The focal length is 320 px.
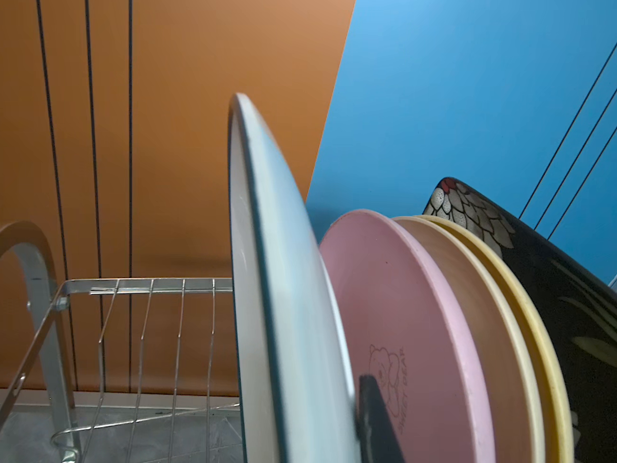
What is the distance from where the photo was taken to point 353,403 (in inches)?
2.85

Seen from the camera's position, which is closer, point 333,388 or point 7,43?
point 333,388

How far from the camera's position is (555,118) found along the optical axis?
378 mm

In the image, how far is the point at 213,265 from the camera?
45.6 cm

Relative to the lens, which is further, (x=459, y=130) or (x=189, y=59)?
(x=459, y=130)

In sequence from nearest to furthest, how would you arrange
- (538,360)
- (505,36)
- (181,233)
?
(538,360) < (505,36) < (181,233)

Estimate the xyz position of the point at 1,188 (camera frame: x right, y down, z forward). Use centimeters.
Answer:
(-33.3, -4.7, 38.5)

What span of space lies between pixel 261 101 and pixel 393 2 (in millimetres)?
168

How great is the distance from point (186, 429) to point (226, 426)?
56 millimetres

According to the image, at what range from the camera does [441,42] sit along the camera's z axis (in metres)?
0.328

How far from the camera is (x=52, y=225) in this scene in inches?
16.23

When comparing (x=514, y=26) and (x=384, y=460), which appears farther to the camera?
(x=514, y=26)

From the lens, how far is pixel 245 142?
0.091 m

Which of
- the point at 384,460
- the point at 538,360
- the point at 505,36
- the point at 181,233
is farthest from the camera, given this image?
the point at 181,233

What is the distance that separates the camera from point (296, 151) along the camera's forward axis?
38.2 centimetres

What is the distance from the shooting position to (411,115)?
0.367m

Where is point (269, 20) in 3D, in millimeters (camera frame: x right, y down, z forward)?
(-38, -197, 312)

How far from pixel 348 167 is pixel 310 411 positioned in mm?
353

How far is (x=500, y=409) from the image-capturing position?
5.17 inches

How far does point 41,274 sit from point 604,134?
0.620m

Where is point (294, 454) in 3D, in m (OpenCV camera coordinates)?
(-0.002, 0.038, 0.061)

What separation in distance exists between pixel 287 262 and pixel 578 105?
49.0 centimetres

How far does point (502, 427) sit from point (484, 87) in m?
0.352
